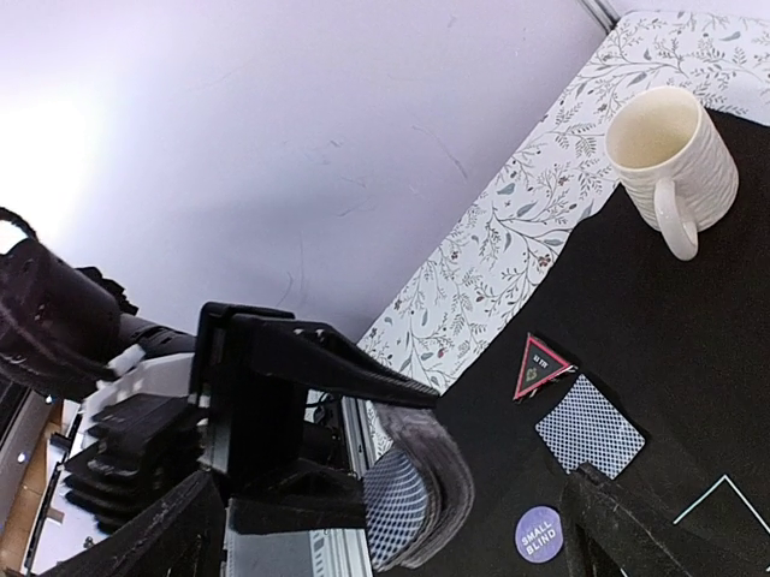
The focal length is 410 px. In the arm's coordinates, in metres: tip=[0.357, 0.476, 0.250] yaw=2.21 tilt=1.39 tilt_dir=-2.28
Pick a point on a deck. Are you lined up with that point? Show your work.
Deck: at (421, 499)
Spot straight below the gripper: (666, 531)
Offset right in the image ≈ -0.014 m
Offset up in the image ≈ 0.008 m
Image right, in the arm's axes = (cos(yaw), sin(yaw)) = (cos(2.21), sin(2.21)) = (-0.597, 0.803)
Image up, in the arm's axes = (-sin(yaw), cos(yaw)) = (-0.803, -0.597)
Move = offset right × image right + offset up × image up = -0.014 × (-0.597, 0.803) + 0.008 × (-0.803, -0.597) = (0.002, -0.016) m
New position = tip + move = (0.357, 0.476) + (0.002, -0.016) = (0.359, 0.460) m
Distance to move = √(0.002² + (-0.016)²) = 0.016 m
Lined up (within 0.02 m)? 0.016 < 0.02, so yes
